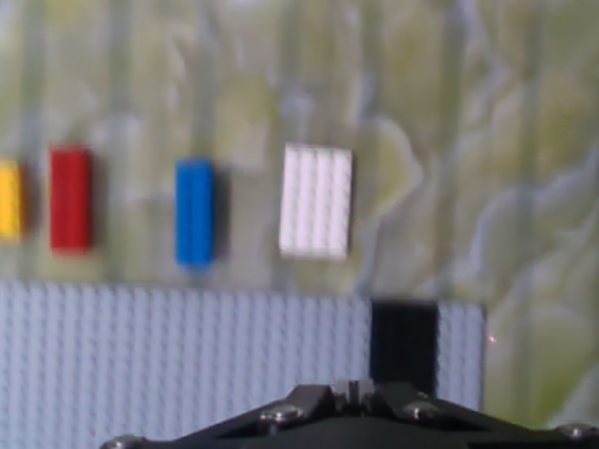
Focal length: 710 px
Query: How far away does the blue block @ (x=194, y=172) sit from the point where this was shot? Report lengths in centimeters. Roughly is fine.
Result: It's roughly 33cm from the lens.
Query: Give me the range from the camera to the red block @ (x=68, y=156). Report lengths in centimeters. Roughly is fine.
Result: About 33cm from the camera.
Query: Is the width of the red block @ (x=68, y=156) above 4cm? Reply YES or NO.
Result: NO
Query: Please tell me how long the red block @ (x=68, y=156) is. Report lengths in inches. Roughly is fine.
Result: 2in.
